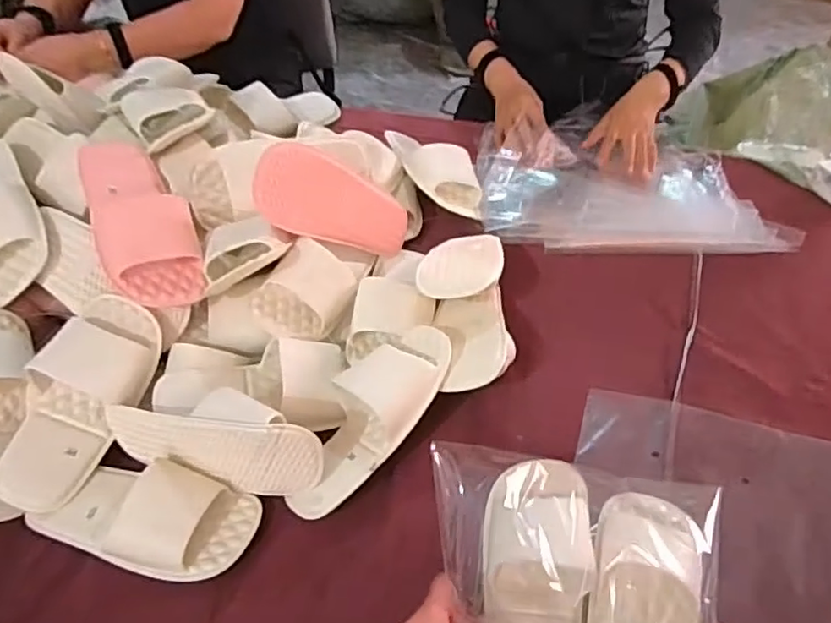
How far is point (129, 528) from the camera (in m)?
0.56
